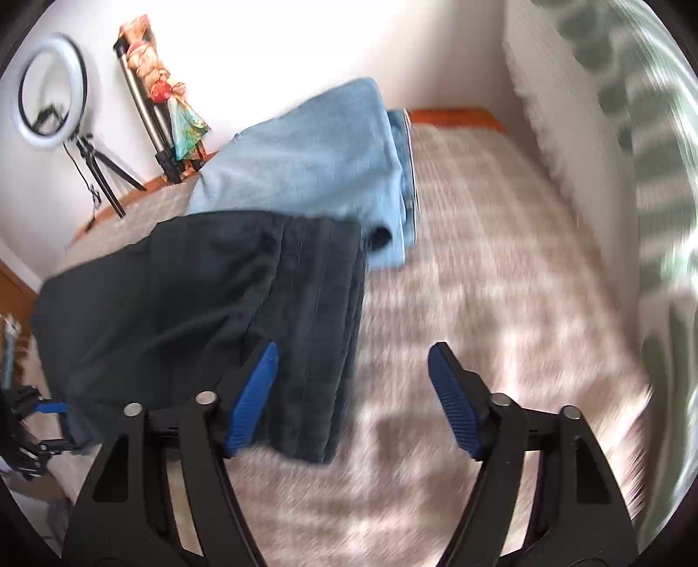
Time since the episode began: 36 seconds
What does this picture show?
A robot gripper with blue pads reaches over a checked cloth where a dark folded garment and a light blue denim one lie, with a ring light on a tripod behind them.
Give the depth of point (428, 346) relative to the camera. Roughly is fine.
~16 centimeters.
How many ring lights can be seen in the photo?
There is one ring light.
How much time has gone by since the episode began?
36 seconds
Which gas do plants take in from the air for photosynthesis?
Plants take in carbon dioxide for photosynthesis.
How far is point (433, 110) from me, looking through this camera? Roughly is fine.
~35 centimeters.
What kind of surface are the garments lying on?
A beige and white checked cloth
What's the depth of the pants at (196, 305) in this frame? Roughly is fine.
~18 centimeters.
Is point (504, 130) nearer to the camera than the bed cover at (480, 305), or the other way round?
The bed cover at (480, 305).
